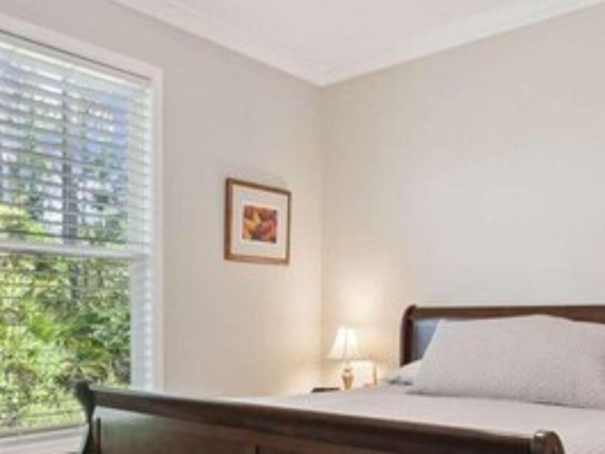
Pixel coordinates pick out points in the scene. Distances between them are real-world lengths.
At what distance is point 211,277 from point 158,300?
0.41 metres

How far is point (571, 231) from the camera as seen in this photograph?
11.5 feet

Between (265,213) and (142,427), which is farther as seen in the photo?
(265,213)

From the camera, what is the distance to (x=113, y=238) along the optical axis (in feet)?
10.6

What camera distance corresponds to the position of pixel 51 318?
294cm

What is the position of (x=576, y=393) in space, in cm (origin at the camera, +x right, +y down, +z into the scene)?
(102, 64, 263)

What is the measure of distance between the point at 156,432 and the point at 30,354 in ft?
3.59

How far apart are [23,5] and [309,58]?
1841mm

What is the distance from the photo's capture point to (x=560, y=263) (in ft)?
11.6

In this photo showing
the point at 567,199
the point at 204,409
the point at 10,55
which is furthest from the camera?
the point at 567,199

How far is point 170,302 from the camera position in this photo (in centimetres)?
341

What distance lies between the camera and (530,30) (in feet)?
12.4

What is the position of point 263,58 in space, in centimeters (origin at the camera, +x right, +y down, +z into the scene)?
(-24, -95, 414)

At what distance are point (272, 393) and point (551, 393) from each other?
5.83ft

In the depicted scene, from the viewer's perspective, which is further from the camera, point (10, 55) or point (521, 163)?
point (521, 163)

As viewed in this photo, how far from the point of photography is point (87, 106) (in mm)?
3202

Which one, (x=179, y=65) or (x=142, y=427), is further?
(x=179, y=65)

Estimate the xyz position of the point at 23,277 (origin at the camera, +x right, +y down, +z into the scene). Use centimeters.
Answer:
(-120, 22, 285)

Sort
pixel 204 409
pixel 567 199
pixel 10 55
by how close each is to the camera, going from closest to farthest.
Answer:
pixel 204 409, pixel 10 55, pixel 567 199

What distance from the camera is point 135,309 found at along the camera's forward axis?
130 inches

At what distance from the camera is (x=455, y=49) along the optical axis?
4025 millimetres

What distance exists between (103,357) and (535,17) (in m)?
2.71

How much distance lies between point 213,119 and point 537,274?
1871mm
